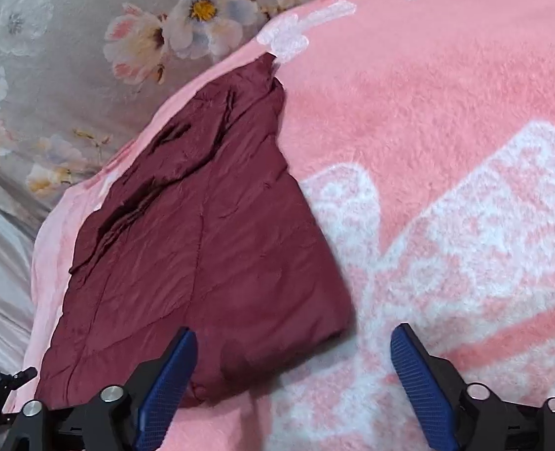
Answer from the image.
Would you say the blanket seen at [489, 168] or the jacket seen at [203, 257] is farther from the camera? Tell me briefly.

The more distant is the jacket.

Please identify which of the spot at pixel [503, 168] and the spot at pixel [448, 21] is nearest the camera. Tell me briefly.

I'd say the spot at pixel [503, 168].

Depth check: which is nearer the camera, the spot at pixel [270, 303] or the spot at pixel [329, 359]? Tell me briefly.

The spot at pixel [329, 359] sits closer.

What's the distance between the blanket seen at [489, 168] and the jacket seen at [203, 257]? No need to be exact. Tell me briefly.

Around 0.20 m.

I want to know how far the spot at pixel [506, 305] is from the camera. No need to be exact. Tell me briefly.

Close to 0.09 m.

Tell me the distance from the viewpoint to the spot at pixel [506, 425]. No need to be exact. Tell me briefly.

The depth is 0.05 m.

